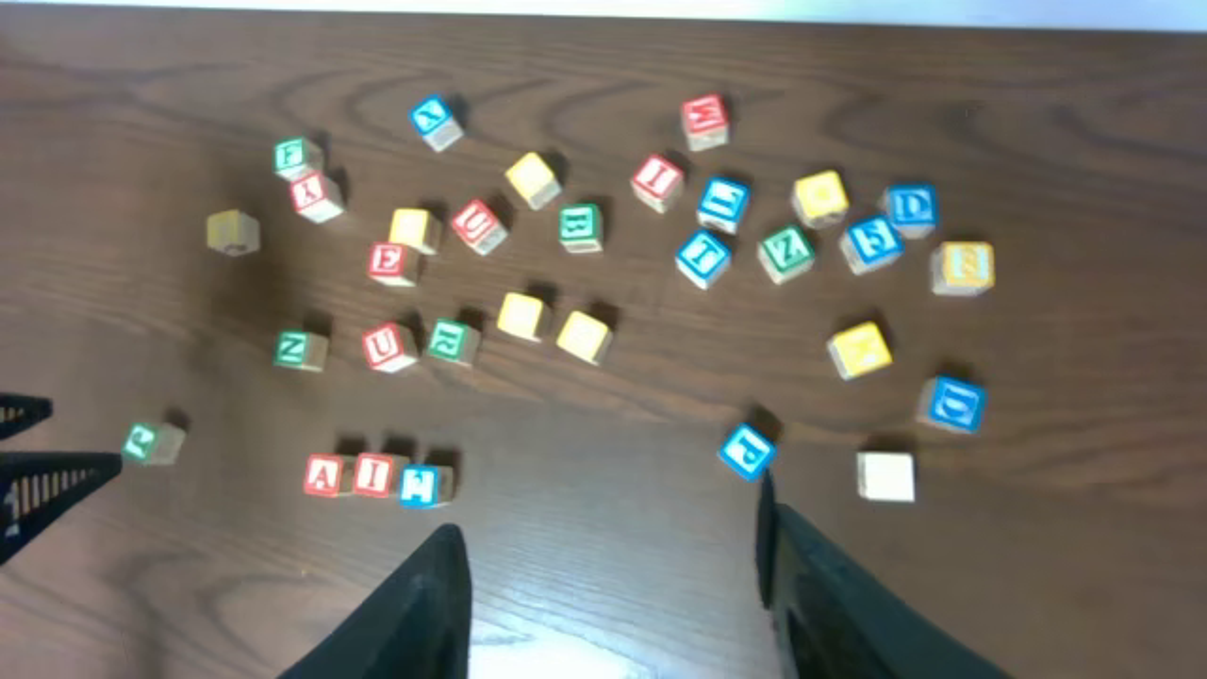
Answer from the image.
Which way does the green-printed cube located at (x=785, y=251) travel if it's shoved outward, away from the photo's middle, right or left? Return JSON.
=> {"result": "right"}
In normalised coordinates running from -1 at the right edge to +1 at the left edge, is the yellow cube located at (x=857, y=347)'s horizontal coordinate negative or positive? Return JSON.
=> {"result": "negative"}
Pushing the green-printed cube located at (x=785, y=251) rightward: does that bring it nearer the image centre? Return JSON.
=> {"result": "no"}
